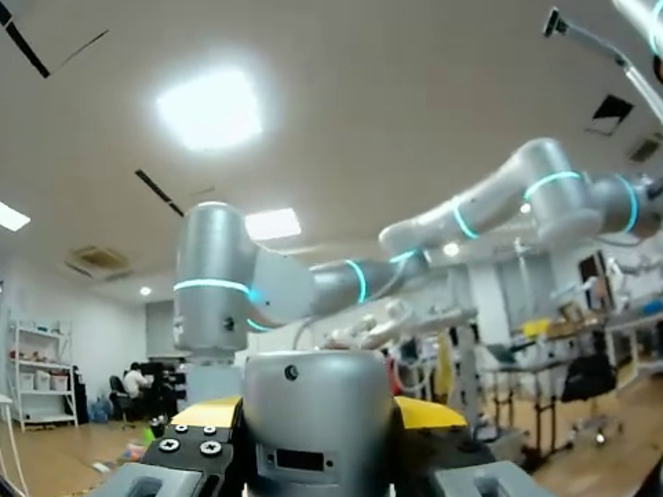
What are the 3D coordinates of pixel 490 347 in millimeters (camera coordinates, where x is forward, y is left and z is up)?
(2089, -1338, -802)

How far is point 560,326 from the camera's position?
3.008 metres

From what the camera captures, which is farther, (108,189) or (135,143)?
(108,189)

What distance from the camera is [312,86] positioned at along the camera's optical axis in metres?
1.768

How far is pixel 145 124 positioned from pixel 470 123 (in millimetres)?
2608

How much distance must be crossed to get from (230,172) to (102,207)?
1521 mm

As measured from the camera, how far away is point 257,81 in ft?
5.432

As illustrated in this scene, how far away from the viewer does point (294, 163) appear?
2504mm

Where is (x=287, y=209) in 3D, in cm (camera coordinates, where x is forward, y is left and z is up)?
(319.0, 48.4, 43.0)

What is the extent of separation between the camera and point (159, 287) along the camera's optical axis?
4.516m

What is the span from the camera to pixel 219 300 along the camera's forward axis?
0.317 metres

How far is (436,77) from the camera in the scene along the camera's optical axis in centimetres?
174.1

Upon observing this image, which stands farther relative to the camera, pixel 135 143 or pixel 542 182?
pixel 135 143

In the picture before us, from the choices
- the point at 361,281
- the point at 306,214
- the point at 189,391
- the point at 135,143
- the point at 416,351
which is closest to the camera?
the point at 189,391

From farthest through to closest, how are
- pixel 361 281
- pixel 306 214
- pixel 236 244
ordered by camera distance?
1. pixel 306 214
2. pixel 361 281
3. pixel 236 244

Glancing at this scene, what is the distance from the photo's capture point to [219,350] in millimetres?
302

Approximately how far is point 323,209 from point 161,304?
157.33 inches

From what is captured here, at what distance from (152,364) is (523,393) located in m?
5.974

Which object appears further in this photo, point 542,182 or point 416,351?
point 416,351

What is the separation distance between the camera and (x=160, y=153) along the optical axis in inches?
79.55

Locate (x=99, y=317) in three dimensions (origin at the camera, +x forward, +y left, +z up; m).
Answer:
(4.084, 4.327, -1.181)

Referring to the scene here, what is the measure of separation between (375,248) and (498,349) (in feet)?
8.381

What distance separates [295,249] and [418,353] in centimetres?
289.6
